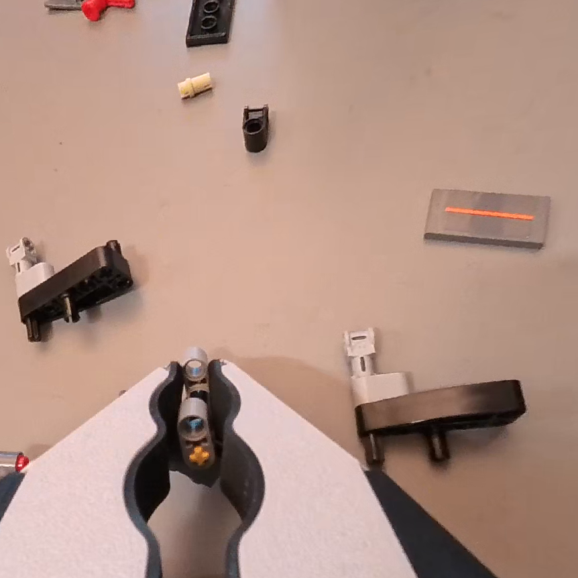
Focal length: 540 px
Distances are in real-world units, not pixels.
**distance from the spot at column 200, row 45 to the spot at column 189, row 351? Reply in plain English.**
The direct distance between the spot at column 200, row 45 and the spot at column 189, row 351 works out to 13.5 centimeters.

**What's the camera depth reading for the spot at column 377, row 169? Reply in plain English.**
Along the camera's viewing axis, the spot at column 377, row 169 is 19.8 centimeters out.

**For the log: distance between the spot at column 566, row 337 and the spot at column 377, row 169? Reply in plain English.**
Taking depth into account, the spot at column 566, row 337 and the spot at column 377, row 169 are 7.8 centimeters apart.

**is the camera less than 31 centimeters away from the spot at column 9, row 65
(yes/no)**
Yes

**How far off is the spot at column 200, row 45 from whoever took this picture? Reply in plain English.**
Along the camera's viewing axis, the spot at column 200, row 45 is 23.4 centimeters out.

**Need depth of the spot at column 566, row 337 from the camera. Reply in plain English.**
Looking through the camera, the spot at column 566, row 337 is about 16.5 centimeters away.

